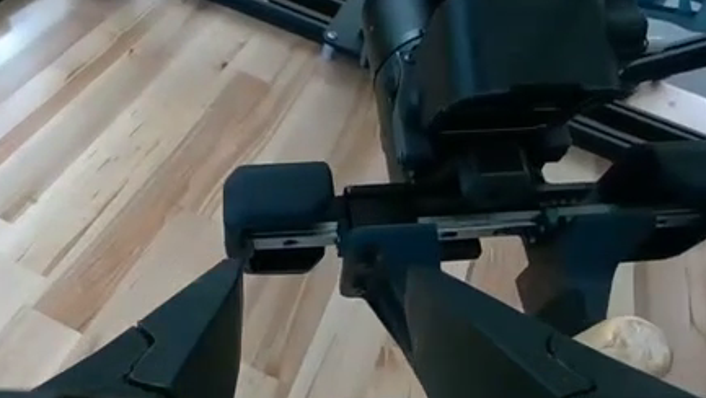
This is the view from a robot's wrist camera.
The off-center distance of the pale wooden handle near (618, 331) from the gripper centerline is 98 millimeters right.
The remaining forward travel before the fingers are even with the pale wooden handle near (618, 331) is 46 millimeters.
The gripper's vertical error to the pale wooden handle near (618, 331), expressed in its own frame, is 41 millimeters down.
